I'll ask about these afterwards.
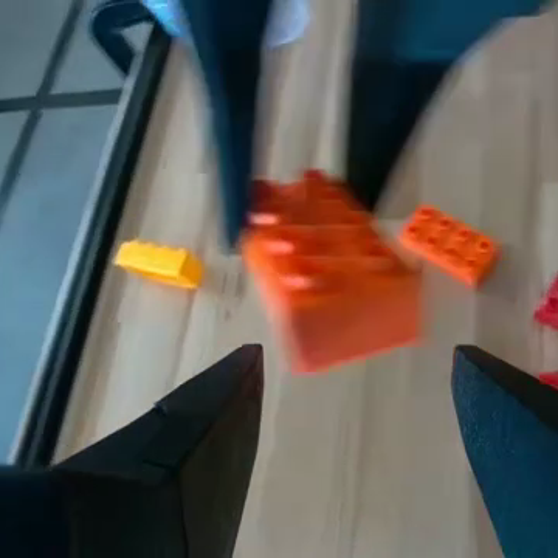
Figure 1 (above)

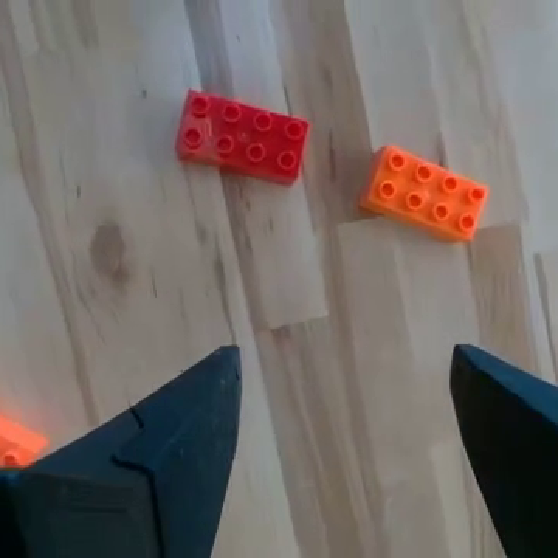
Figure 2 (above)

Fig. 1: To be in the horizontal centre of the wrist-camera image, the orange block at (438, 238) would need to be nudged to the left.
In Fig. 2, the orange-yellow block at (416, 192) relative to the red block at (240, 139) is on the right.
